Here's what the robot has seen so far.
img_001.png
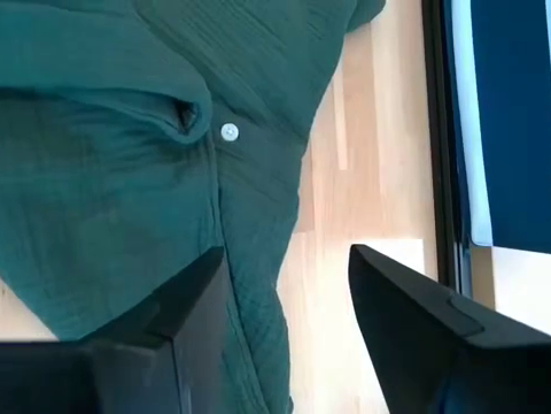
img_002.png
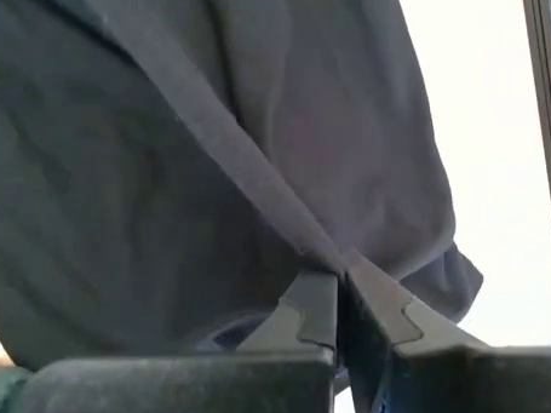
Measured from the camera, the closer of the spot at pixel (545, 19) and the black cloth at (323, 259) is the black cloth at (323, 259).
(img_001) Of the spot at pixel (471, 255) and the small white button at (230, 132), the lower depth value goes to the small white button at (230, 132).
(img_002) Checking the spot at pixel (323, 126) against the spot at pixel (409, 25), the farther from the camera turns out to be the spot at pixel (409, 25).
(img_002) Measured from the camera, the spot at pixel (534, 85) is 29.0 cm away.
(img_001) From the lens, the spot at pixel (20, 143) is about 18.1 cm away.
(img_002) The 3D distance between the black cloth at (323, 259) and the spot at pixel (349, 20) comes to 17.6 cm.
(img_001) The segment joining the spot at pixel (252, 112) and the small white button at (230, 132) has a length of 2.4 cm.
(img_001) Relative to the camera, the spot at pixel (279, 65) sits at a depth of 28.1 cm.
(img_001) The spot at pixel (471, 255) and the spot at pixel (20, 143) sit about 49.3 cm from each other.
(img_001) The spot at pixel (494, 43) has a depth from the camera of 39.4 cm.
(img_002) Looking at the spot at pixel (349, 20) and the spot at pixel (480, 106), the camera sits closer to the spot at pixel (349, 20).
